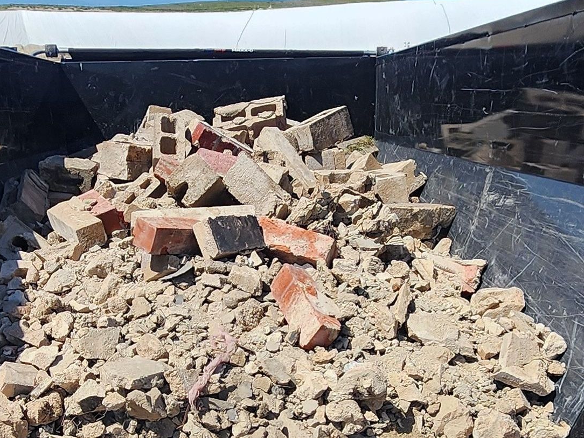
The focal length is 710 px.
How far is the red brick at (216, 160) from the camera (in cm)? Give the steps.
Opposite edges: (199, 148), (229, 170)
True span: about 20.7 cm
Span in the image = sqrt((229 - 199)^2 + (170 - 148)^2) = 37 px
Distance = focal length * true span / span in the image = 710 * 20.7 / 37 = 397.2 cm
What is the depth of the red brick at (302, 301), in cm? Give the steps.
Opposite edges: (284, 263), (329, 345)
True span: about 36.6 cm
Span in the image = sqrt((329 - 284)^2 + (345 - 263)^2) = 94 px
Distance = focal length * true span / span in the image = 710 * 36.6 / 94 = 276.4 cm
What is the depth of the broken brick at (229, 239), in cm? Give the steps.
Opposite edges: (197, 243), (261, 227)
True span: about 29.2 cm
Span in the image = sqrt((261 - 197)^2 + (243 - 227)^2) = 66 px
Distance = focal length * true span / span in the image = 710 * 29.2 / 66 = 314.1 cm
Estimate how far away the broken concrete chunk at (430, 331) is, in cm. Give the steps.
Opposite edges: (406, 324), (459, 334)
True span: about 21.1 cm
Span in the image = sqrt((459 - 406)^2 + (334 - 324)^2) = 54 px
Distance = focal length * true span / span in the image = 710 * 21.1 / 54 = 277.4 cm
